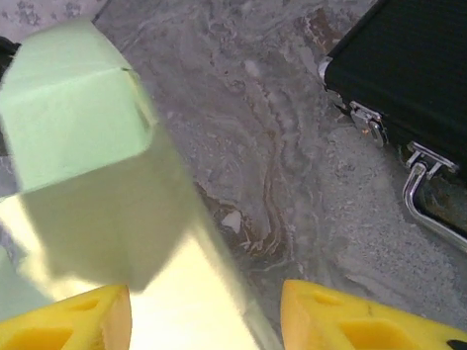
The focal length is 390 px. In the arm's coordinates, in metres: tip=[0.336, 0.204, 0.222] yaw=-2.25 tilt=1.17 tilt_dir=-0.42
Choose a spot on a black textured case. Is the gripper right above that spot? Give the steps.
Black textured case: at (428, 60)
Going straight down, the gripper lands at: (221, 308)
Error right in the picture ≈ 0.091 m
Error up in the picture ≈ 0.166 m
Picture right, in the arm's axes = (cos(yaw), sin(yaw)) = (cos(-2.25), sin(-2.25)) = (-0.628, -0.778)
Picture up, in the arm's axes = (-sin(yaw), cos(yaw)) = (0.778, -0.628)
Move = error right × picture right + error up × picture up = 0.091 × (-0.628, -0.778) + 0.166 × (0.778, -0.628) = (0.072, -0.175) m
Goal = tip + move = (0.336, 0.204) + (0.072, -0.175) = (0.408, 0.029) m
Length of the move = √(0.072² + (-0.175)²) = 0.189 m
Lined up (within 0.02 m)? 0.189 ≥ 0.02, so no
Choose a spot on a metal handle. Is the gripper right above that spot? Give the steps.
Metal handle: at (417, 176)
Going straight down, the gripper lands at: (221, 308)
Error right in the picture ≈ 0.059 m
Error up in the picture ≈ 0.113 m
Picture right, in the arm's axes = (cos(yaw), sin(yaw)) = (cos(-2.25), sin(-2.25)) = (-0.628, -0.778)
Picture up, in the arm's axes = (-sin(yaw), cos(yaw)) = (0.778, -0.628)
Move = error right × picture right + error up × picture up = 0.059 × (-0.628, -0.778) + 0.113 × (0.778, -0.628) = (0.051, -0.117) m
Goal = tip + move = (0.336, 0.204) + (0.051, -0.117) = (0.387, 0.087) m
Length of the move = √(0.051² + (-0.117)²) = 0.128 m
Lined up (within 0.02 m)? 0.128 ≥ 0.02, so no
